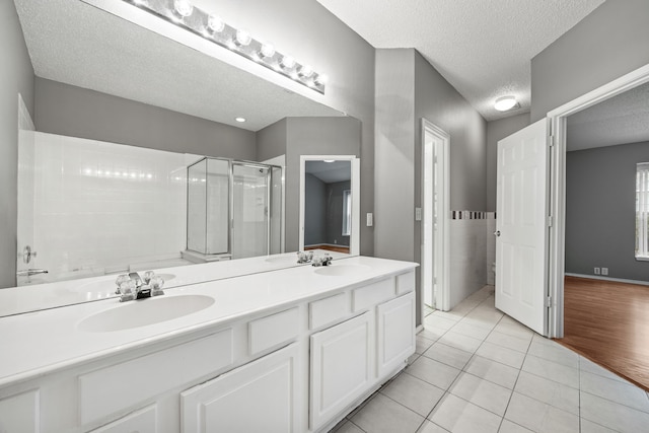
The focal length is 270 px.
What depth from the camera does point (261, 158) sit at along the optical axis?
1.56 metres

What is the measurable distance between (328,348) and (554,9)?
2.94 meters

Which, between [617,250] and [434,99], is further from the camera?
[617,250]

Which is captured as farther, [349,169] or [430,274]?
[430,274]

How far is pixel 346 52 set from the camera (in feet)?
7.25

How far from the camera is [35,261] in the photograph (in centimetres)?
94

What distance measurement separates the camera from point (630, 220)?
4316 mm

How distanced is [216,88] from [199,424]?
1.44 m

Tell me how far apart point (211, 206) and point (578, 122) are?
15.3ft

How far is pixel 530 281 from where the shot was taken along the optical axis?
2605mm

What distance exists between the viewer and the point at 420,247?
2555 mm

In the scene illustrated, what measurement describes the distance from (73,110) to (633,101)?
4825 mm

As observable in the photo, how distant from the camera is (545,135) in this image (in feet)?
7.88

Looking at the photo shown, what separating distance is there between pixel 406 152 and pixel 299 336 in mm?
1882

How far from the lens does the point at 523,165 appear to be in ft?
8.82

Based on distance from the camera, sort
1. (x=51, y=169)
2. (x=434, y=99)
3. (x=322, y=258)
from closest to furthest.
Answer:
1. (x=51, y=169)
2. (x=322, y=258)
3. (x=434, y=99)

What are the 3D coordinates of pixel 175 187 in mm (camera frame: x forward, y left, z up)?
(1237, 691, 137)

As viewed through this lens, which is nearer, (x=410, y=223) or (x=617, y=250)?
(x=410, y=223)

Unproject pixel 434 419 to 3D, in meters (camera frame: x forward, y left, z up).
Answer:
(1.44, -0.59, -1.10)

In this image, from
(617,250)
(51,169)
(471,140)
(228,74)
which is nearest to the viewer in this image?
(51,169)

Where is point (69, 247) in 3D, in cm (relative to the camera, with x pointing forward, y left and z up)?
(100, 96, -12)

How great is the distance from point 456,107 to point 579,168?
330 cm

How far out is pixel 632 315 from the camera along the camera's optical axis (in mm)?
2912
